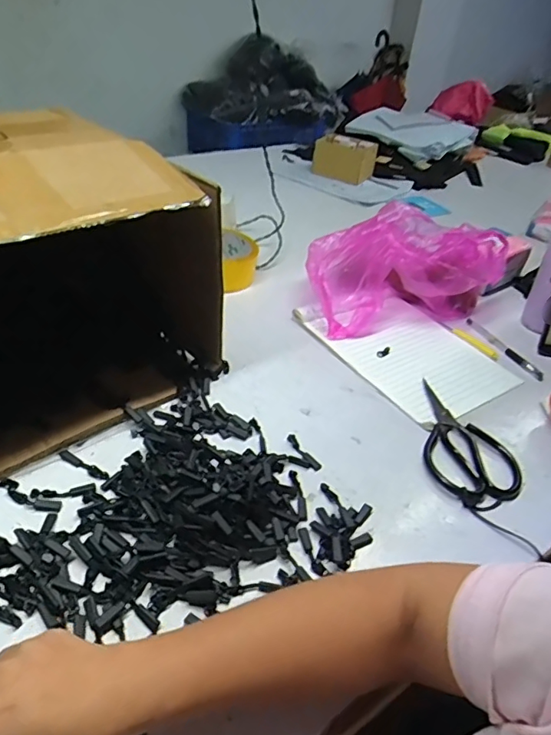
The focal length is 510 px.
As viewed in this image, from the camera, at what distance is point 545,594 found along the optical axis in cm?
28.2

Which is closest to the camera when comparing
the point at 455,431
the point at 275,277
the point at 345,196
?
the point at 455,431

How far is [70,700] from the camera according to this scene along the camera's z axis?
29.0 centimetres

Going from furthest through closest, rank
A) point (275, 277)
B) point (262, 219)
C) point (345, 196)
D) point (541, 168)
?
point (541, 168) → point (345, 196) → point (262, 219) → point (275, 277)

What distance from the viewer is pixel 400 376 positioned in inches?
26.36

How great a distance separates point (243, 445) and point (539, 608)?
1.078 ft

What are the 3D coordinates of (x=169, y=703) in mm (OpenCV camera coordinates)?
(-61, 193, 293)

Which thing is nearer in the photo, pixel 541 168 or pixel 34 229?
pixel 34 229

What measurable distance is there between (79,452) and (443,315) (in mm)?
557

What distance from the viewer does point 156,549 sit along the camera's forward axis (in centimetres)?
43.1

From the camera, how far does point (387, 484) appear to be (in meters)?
0.531

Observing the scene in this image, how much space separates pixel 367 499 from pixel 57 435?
0.324 metres

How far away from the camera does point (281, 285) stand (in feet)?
2.757

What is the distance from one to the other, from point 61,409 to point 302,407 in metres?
0.271

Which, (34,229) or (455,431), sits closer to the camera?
(34,229)

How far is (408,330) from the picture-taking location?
763mm

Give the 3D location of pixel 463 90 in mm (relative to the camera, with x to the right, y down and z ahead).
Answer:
(822, -1211, 2231)

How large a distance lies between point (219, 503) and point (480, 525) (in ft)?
0.841

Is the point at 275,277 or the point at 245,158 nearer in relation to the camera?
the point at 275,277

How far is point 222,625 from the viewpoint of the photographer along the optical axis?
1.046 ft

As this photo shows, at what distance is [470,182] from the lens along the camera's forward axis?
4.551 feet

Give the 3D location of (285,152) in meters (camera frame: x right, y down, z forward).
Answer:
(0.028, -0.619, 1.469)

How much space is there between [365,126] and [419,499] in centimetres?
125.6
